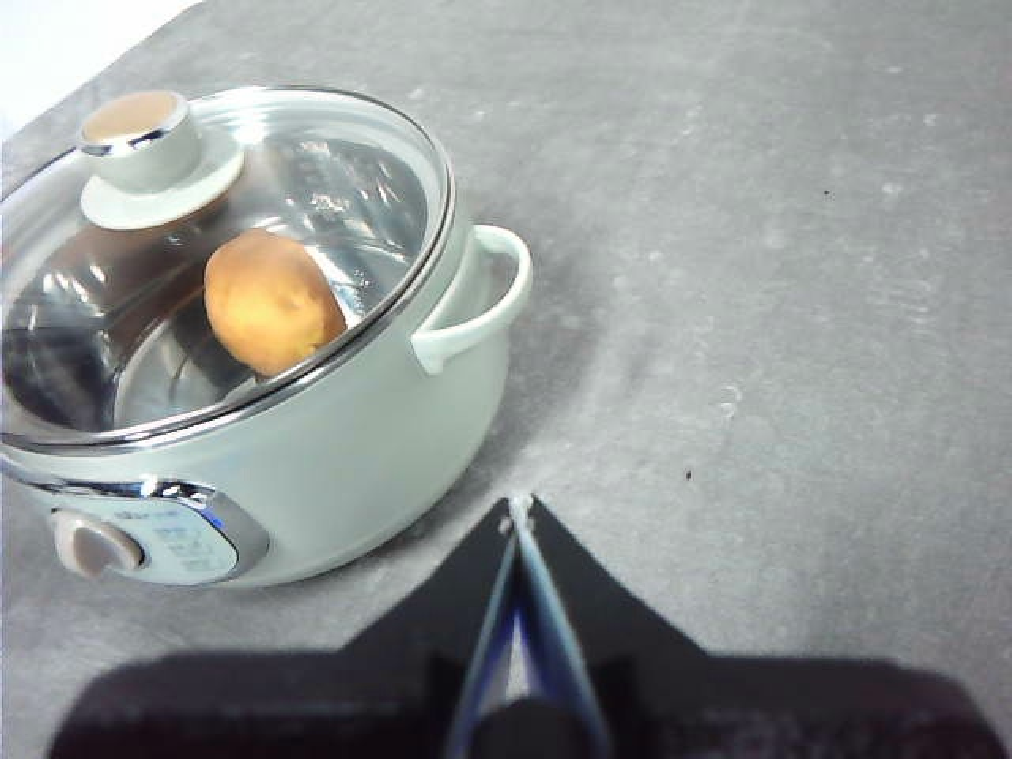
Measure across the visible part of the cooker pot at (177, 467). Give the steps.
True size ≈ 26.0 cm
Edge pixels: (265, 87), (265, 584)
Size in pixels = 584 - 87 = 497 px
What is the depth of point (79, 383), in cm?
36.6
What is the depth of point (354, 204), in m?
0.408
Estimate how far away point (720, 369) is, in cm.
40.0
